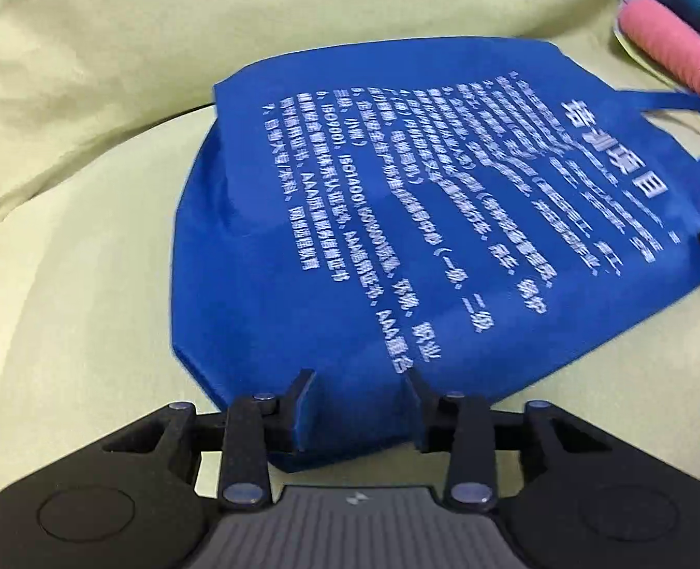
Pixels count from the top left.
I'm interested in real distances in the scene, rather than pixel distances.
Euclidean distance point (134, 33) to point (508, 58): 44.1 centimeters
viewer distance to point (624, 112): 24.8 centimeters
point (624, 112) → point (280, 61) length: 30.6 centimeters
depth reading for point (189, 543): 4.6 centimeters
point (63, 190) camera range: 44.2 centimeters
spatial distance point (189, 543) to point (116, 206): 41.3 centimeters
